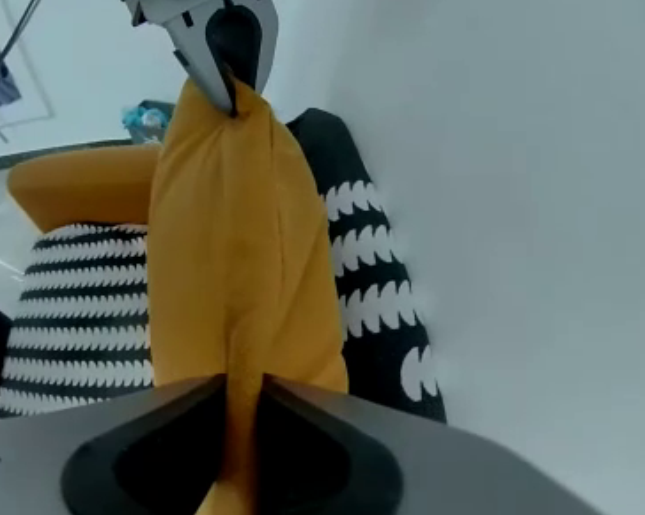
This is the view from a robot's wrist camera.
Prompt: I'm trying to figure out if the spot at (x=197, y=101) or the spot at (x=358, y=32) is closer to the camera. Which? Return JSON.
Response: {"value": "spot at (x=197, y=101)"}

Prompt: does the spot at (x=442, y=69) exceed 0.3 meters in distance from the camera
Return JSON.
Response: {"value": false}

Prompt: Is the spot at (x=89, y=324) nearer to the camera than the spot at (x=357, y=36), or the other way round? Return JSON.
Response: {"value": "spot at (x=357, y=36)"}

Prompt: The spot at (x=75, y=169) is how far from the camera (m)? Return JSON.
Response: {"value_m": 0.370}

Prompt: If I'm looking through this camera, how far away is the spot at (x=319, y=128) (m)? Return JSON.
Response: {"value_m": 0.392}

Prompt: Please compute the straight-line distance between the spot at (x=442, y=69) and the spot at (x=319, y=128). Report lengths in m. Return JSON.
Response: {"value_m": 0.215}

